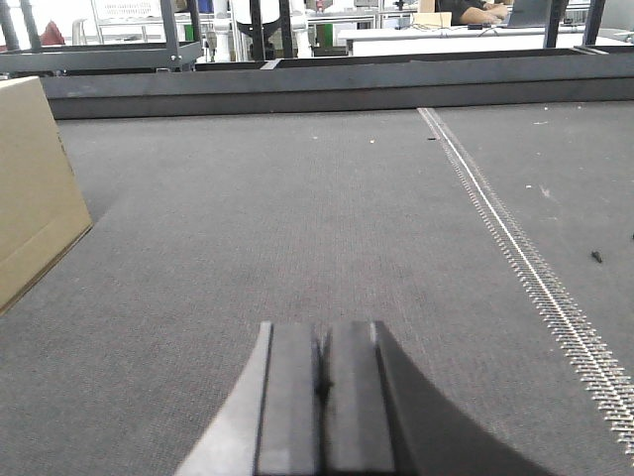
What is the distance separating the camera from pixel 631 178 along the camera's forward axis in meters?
0.562

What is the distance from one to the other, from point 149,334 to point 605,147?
62.6cm

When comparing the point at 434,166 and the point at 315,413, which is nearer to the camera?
the point at 315,413

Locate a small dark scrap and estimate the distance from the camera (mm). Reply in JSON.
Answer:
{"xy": [595, 255], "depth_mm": 416}

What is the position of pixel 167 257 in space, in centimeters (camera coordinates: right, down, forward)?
(-13.5, 3.3, 44.7)

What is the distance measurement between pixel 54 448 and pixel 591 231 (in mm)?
451

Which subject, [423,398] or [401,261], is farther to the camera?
[401,261]

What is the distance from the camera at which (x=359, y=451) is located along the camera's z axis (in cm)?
7.4

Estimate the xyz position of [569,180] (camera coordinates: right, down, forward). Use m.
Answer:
(0.290, -0.046, 0.566)

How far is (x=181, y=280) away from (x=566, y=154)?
0.519m

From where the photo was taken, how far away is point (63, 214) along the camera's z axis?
474 mm

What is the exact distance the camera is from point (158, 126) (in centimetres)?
89.2

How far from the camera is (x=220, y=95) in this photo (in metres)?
0.919

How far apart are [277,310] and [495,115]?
62.9 cm

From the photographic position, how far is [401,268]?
1.326 feet

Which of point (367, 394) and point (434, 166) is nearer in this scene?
point (367, 394)

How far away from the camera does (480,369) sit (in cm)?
29.7

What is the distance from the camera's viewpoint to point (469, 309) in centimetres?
35.0
